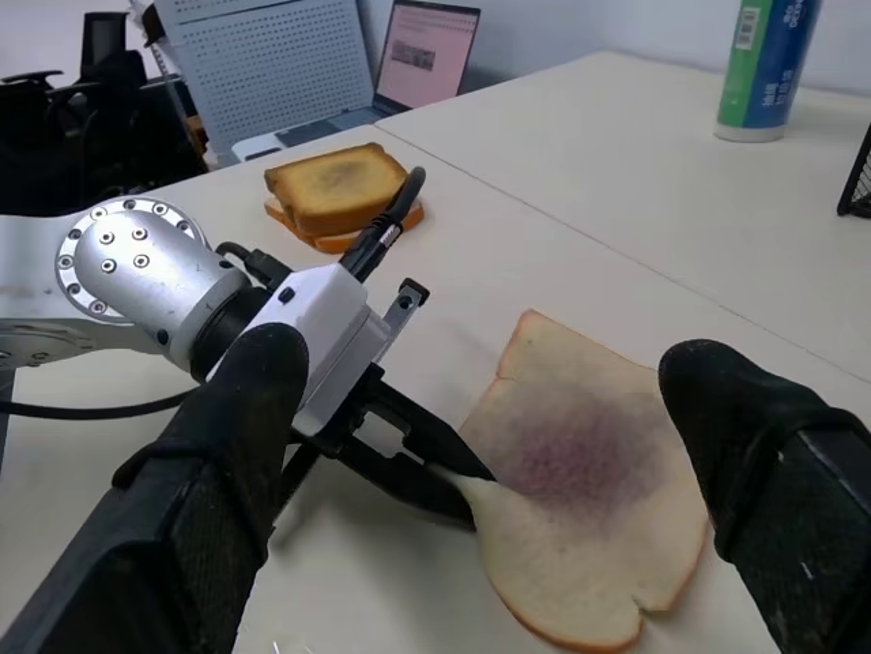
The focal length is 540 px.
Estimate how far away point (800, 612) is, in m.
0.066
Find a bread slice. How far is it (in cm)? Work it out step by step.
Pixel: (587, 512)
Endpoints: (460, 427), (699, 558)
Size in the image = sqrt((699 - 460)**2 + (558 - 427)**2) = 273 px
Physical size ~ 10.9 cm
Depth = focal length * physical size / size in the image = 540 * 10.9 / 273 = 21.6 cm
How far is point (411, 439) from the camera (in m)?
0.219
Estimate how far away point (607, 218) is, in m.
0.411
